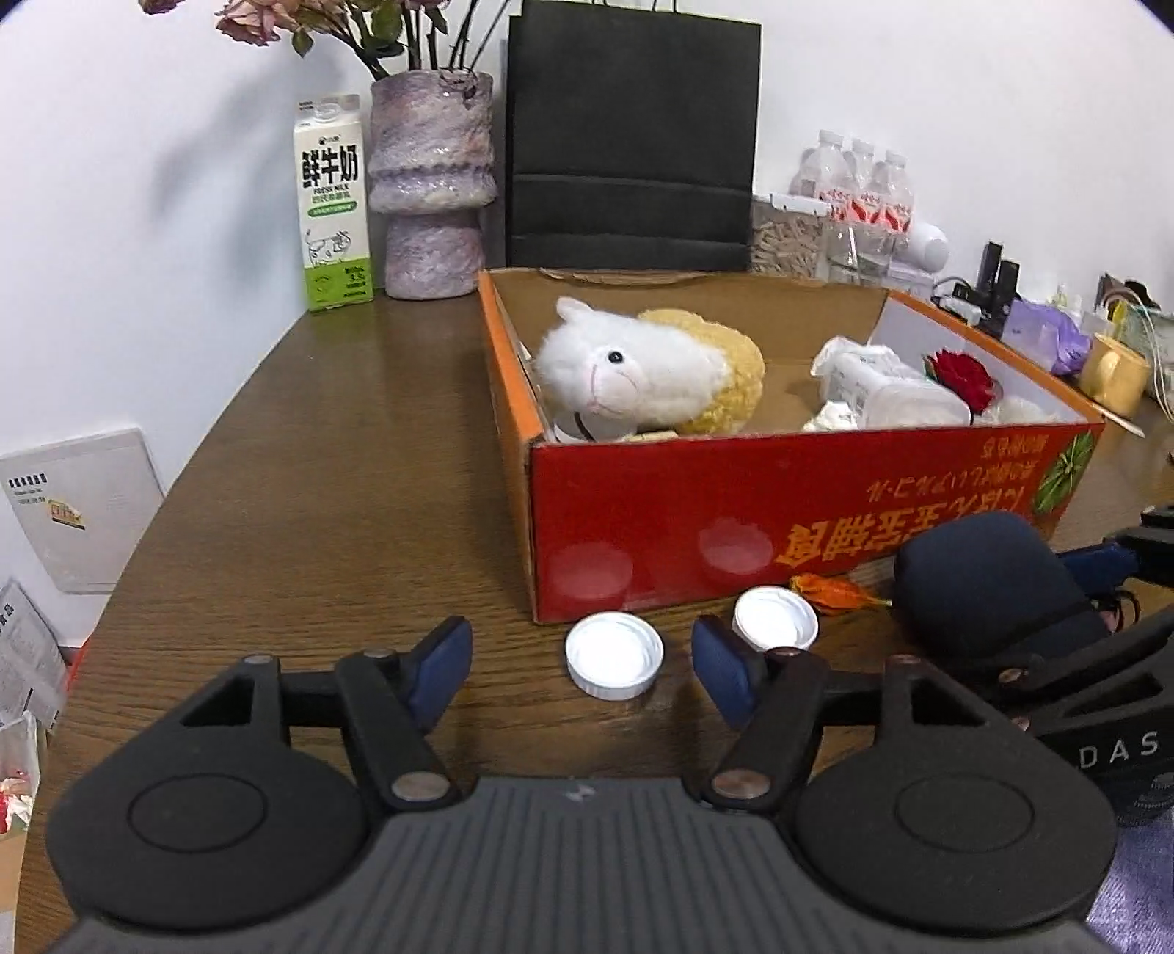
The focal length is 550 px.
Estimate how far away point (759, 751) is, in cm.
6.8
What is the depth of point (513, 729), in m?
0.152
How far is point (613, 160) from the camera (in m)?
0.480
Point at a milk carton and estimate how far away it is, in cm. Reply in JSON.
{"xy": [328, 133], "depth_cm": 41.8}
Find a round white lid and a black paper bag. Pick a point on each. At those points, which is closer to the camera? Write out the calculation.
Round white lid: at (613, 650), depth ≈ 16.8 cm
Black paper bag: at (629, 111), depth ≈ 45.3 cm
Compare the depths: 16.8 < 45.3
Closer: round white lid
